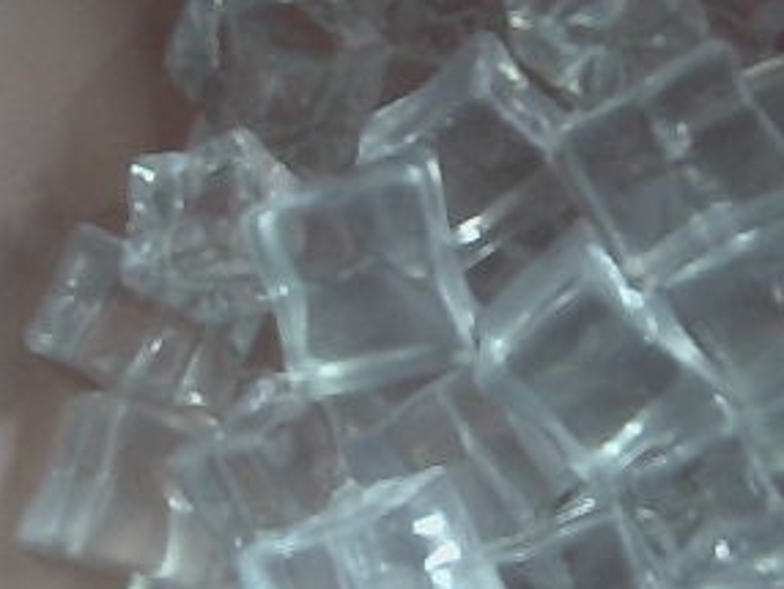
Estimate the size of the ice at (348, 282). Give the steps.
Physical span ≈ 2.3 cm
Edge pixels: (275, 303), (453, 254)
Span in the image = √((453 − 275)² + (303 − 254)²) = 185 px
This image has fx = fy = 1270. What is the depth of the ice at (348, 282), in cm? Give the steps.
Depth = focal length × physical span ÷ span in the image = 1270 × 2.3 ÷ 185 = 15.8 cm
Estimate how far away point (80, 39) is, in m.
0.155
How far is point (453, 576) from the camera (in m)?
0.163
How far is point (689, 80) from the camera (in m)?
0.151
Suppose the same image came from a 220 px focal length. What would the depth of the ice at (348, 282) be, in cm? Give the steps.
Depth = focal length × physical span ÷ span in the image = 220 × 2.3 ÷ 185 = 2.7 cm
